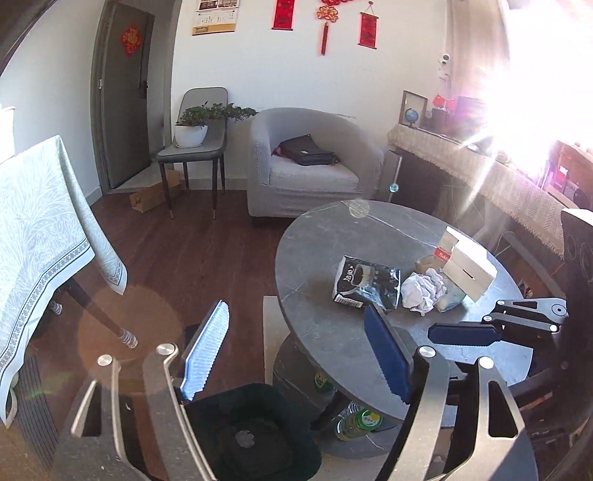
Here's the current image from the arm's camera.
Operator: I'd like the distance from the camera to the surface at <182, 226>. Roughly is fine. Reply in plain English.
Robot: It's roughly 1259 mm from the lens.
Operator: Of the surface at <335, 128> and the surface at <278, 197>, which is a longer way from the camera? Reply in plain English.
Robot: The surface at <335, 128> is further away.
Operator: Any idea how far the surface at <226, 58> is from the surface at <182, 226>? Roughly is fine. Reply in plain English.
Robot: That's roughly 1202 mm.
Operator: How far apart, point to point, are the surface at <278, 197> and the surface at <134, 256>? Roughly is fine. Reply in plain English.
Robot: 838 mm
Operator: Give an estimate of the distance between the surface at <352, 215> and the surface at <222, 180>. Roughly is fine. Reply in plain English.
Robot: I get 1391 mm.
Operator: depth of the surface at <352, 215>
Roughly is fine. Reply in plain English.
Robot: Maybe 434 mm.
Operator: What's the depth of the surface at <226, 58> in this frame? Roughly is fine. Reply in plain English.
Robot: The camera is 1127 mm from the surface at <226, 58>.
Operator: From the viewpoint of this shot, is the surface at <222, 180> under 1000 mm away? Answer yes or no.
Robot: no
